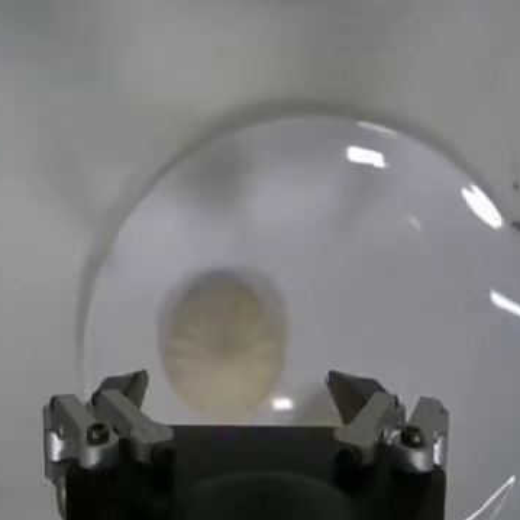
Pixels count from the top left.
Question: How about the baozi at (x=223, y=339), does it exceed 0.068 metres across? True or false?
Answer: true

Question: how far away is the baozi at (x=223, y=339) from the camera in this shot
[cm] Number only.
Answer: 31.9

